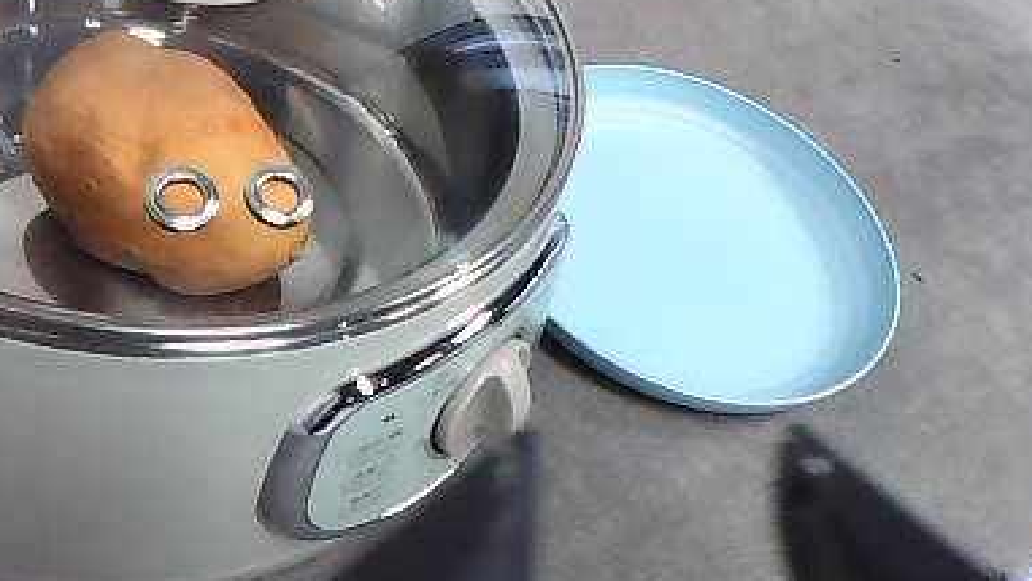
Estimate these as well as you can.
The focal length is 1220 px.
Before I do anything, I need to know how wide the potato is. In cm, please.
Answer: 8.9
